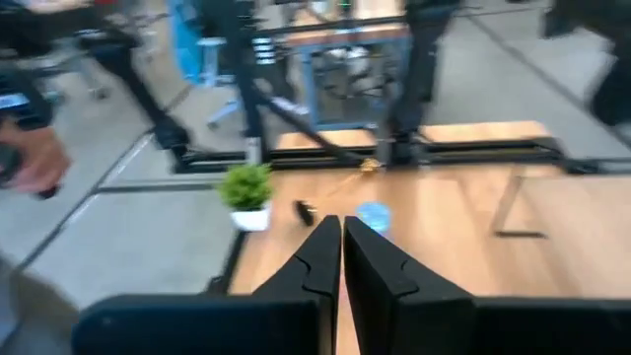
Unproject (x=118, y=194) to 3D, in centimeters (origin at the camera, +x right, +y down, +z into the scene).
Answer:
(-140.4, 13.8, 229.0)

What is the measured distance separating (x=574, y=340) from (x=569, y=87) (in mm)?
3556

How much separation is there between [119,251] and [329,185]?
162.6 centimetres

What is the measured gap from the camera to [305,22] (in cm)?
203.5

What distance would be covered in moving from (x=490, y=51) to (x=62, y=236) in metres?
4.256

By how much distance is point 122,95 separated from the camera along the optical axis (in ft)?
12.498

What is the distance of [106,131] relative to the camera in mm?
3092

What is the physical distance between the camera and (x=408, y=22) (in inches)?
21.58

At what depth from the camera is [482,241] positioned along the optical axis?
615mm

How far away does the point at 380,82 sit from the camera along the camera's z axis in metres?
2.723

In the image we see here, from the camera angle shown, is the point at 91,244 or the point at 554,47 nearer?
the point at 91,244

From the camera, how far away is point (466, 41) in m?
3.871

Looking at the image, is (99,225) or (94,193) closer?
(99,225)

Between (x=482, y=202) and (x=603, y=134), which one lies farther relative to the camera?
(x=603, y=134)

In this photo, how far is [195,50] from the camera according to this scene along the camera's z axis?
90.32 inches

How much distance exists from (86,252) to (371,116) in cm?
205.8

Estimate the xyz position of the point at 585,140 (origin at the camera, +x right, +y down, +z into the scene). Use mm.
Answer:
(1843, -238, 2159)
